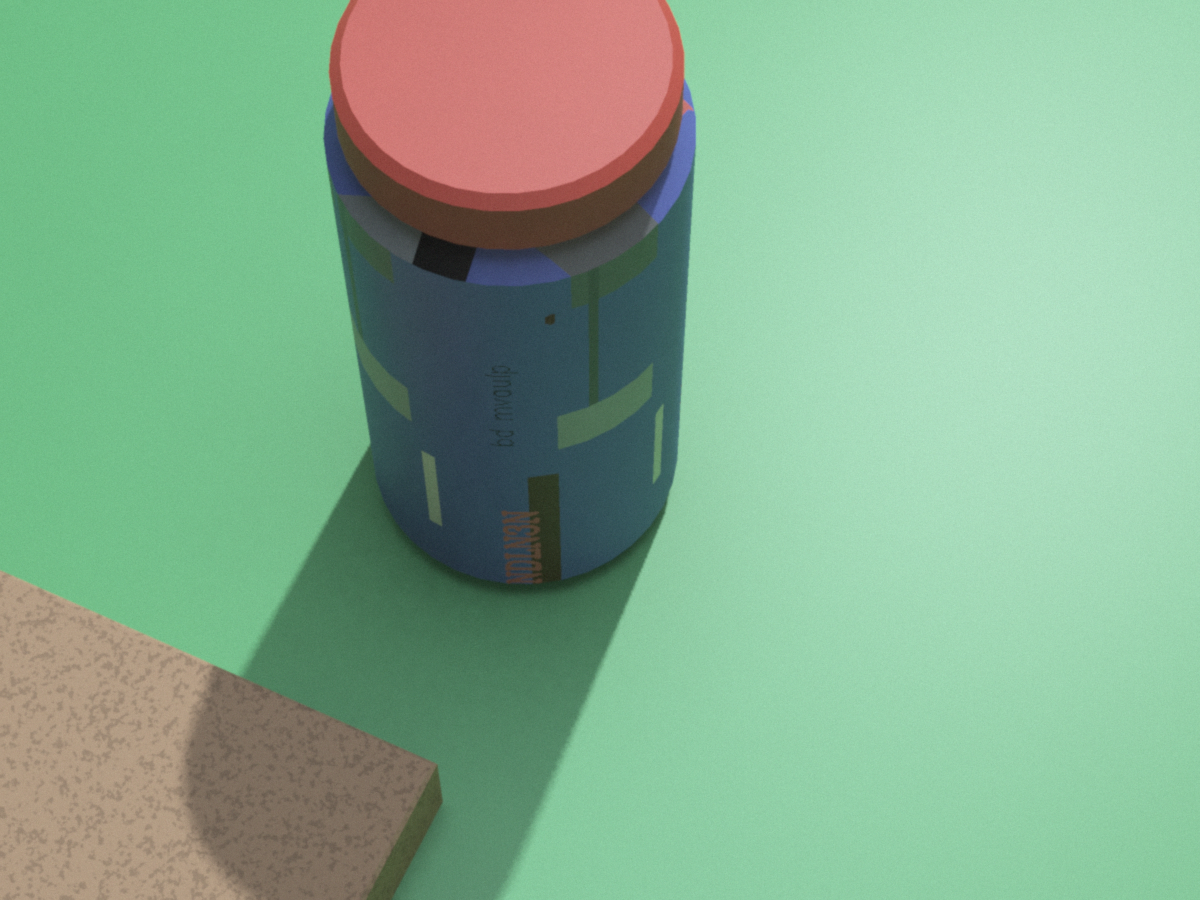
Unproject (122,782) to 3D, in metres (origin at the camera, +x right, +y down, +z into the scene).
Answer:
(-0.088, 0.062, 0.485)

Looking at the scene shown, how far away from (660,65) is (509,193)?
0.034m

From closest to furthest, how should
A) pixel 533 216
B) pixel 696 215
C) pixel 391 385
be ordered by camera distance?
pixel 533 216 → pixel 391 385 → pixel 696 215

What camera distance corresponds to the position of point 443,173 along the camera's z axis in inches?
16.13

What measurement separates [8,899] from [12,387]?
122 millimetres

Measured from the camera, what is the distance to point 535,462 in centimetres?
47.7

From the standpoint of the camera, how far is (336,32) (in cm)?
42.5

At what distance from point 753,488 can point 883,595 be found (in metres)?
0.035

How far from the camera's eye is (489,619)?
1.721ft

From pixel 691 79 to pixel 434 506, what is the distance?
13.7 cm

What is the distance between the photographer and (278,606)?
526 millimetres

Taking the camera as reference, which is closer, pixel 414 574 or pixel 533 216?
pixel 533 216

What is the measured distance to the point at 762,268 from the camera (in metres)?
0.564

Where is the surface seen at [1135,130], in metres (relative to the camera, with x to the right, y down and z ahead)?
(0.119, -0.071, 0.581)

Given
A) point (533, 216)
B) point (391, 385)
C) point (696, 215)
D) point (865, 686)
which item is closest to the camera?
point (533, 216)

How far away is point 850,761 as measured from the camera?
51.0cm

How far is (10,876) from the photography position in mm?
477

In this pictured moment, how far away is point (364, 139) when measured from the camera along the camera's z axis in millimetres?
414

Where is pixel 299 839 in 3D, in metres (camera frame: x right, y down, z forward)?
(-0.055, 0.071, 0.480)

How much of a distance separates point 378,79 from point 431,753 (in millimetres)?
150

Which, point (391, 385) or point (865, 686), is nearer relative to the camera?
point (391, 385)

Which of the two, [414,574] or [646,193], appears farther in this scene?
[414,574]

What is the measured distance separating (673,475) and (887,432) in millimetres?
48
